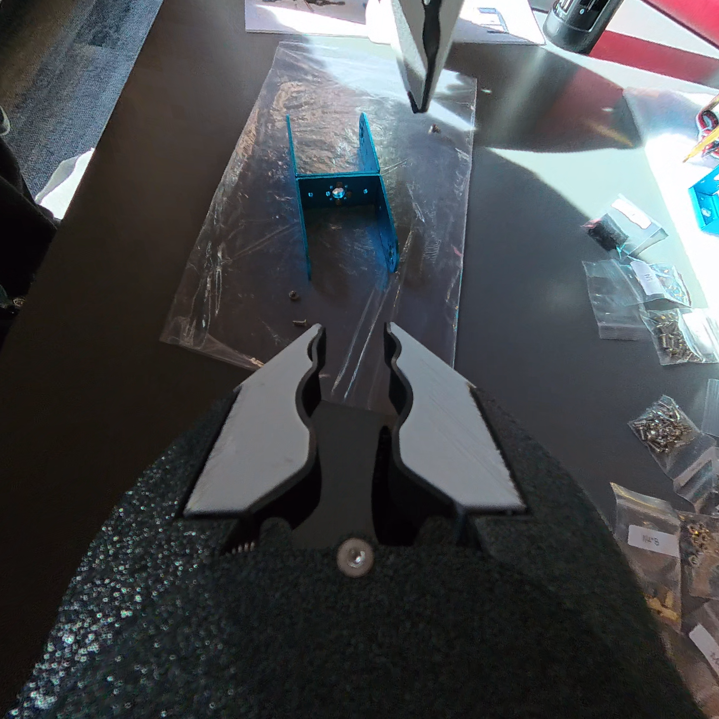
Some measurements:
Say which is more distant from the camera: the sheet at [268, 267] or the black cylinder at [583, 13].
The black cylinder.
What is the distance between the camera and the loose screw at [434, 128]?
Approximately 25.7 centimeters.
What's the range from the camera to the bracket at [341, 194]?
Approximately 21.0 centimeters.
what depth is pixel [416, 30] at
Approximately 20.5 centimeters.
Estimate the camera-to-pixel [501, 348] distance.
Approximately 19.9 centimeters.
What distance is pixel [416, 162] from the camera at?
Approximately 24.3 centimeters.
